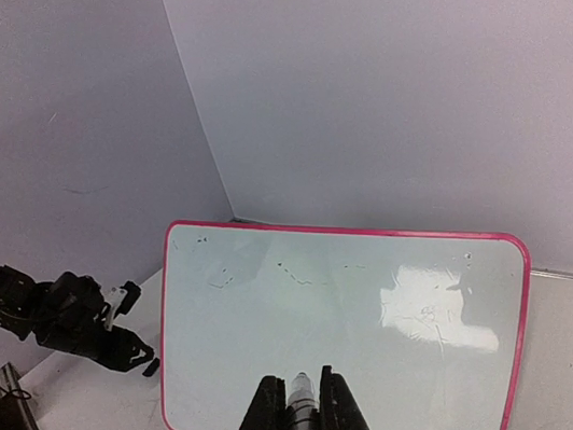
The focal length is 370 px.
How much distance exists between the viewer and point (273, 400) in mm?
78

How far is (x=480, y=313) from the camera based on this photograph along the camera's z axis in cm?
26.6

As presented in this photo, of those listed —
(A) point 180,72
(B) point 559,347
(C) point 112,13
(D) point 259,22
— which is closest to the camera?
(B) point 559,347

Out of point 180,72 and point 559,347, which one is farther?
point 180,72

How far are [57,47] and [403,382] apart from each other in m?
0.884

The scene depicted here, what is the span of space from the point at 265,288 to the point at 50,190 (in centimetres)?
61.8

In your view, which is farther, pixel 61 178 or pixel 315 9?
pixel 61 178

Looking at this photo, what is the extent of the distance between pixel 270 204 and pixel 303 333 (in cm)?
64.0

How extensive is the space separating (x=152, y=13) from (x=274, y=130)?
18.07 inches

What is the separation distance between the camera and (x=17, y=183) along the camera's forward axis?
65.2 cm

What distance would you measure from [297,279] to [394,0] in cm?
45.0

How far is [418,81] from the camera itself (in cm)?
55.1

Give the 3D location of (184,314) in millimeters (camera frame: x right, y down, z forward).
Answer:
(-124, 120, 428)

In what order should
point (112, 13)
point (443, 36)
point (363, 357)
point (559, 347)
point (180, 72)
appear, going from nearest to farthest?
point (363, 357)
point (559, 347)
point (443, 36)
point (112, 13)
point (180, 72)

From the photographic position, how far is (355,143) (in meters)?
0.702

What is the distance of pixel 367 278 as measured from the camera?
32.4cm

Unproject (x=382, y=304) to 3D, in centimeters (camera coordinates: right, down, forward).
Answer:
(8.5, 7.9, 31.4)

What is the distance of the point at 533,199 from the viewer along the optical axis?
20.29 inches

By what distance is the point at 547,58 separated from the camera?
0.396m

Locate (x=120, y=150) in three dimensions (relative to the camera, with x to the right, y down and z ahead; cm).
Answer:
(-40.2, -15.3, 82.7)

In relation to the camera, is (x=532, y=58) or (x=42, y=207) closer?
(x=532, y=58)

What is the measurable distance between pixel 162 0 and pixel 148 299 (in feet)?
2.490

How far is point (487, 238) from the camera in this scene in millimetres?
270
